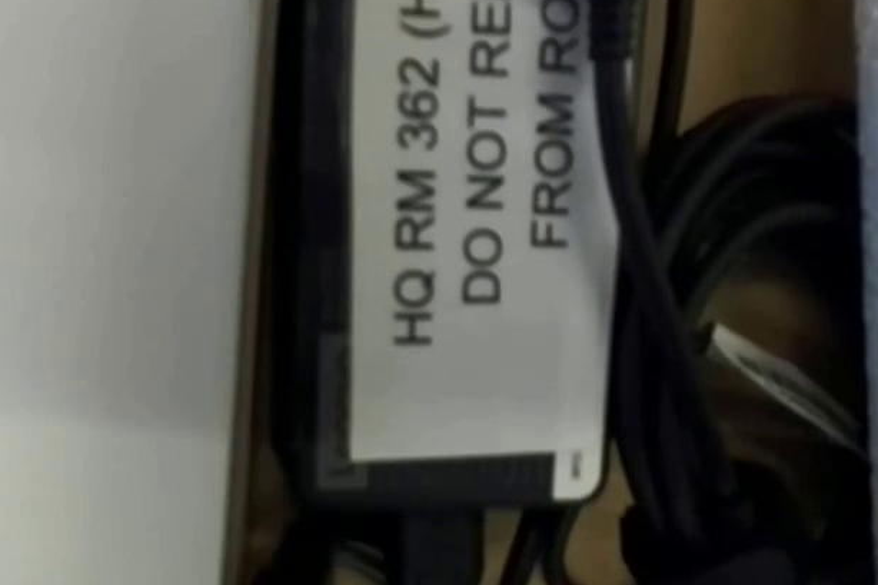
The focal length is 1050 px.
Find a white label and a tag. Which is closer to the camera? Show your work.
White label: at (482, 203), depth ≈ 15.9 cm
Tag: at (768, 371), depth ≈ 18.0 cm
Compare the depths: 15.9 < 18.0
Closer: white label
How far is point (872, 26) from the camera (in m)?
0.163
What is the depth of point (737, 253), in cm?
17.7
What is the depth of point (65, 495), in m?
0.182
